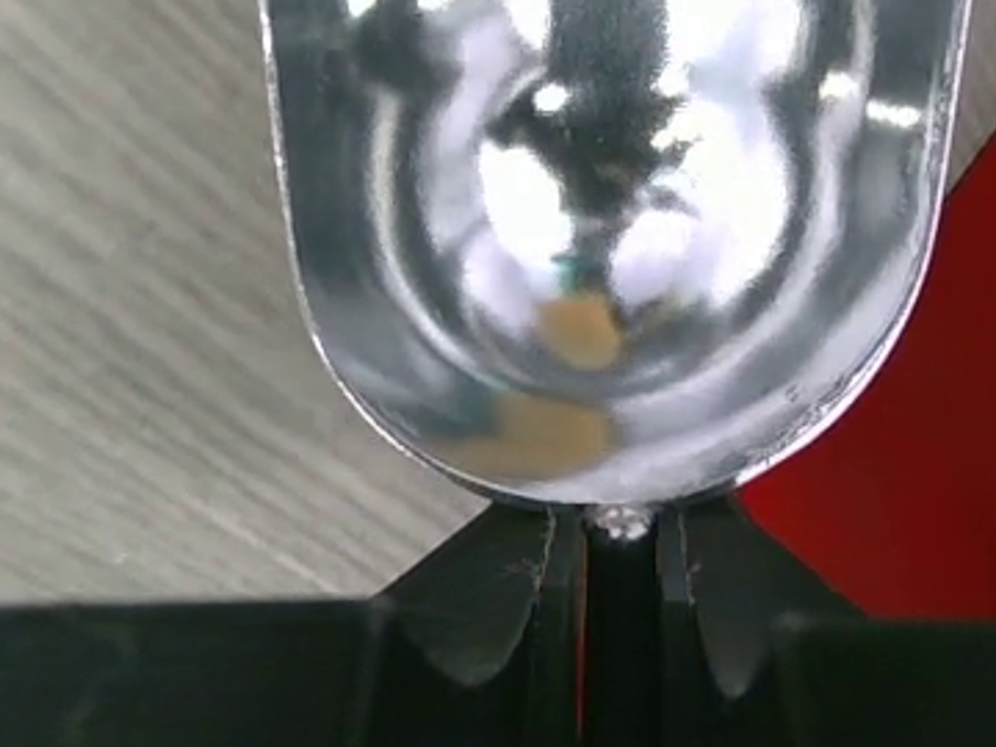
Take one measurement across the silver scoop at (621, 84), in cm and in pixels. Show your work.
Physical span ≈ 7.1 cm
Edges: (272, 84), (955, 84)
Span in pixels = 955 - 272 = 683 px
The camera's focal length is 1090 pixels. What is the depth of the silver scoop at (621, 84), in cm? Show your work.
Distance from the camera = focal length * physical span / span in pixels = 1090 * 7.1 / 683 = 11.3 cm
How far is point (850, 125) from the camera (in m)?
0.115
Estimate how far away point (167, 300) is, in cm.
12.7
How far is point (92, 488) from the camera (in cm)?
14.0
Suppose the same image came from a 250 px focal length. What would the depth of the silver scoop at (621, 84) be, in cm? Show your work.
Distance from the camera = focal length * physical span / span in pixels = 250 * 7.1 / 683 = 2.6 cm
